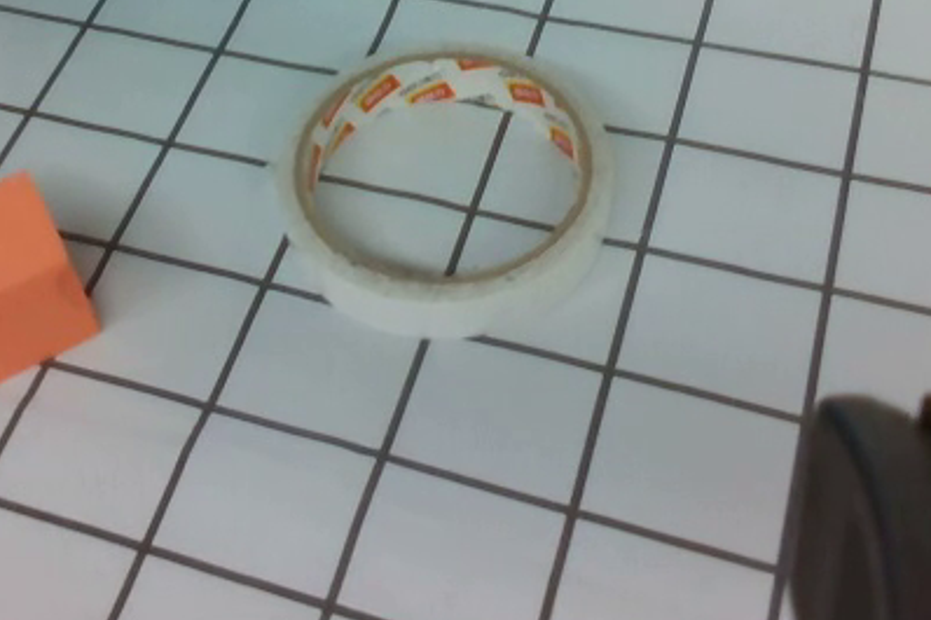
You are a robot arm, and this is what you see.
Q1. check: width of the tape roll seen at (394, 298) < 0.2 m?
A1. Yes

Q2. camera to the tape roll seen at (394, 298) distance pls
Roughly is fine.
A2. Approximately 0.37 m

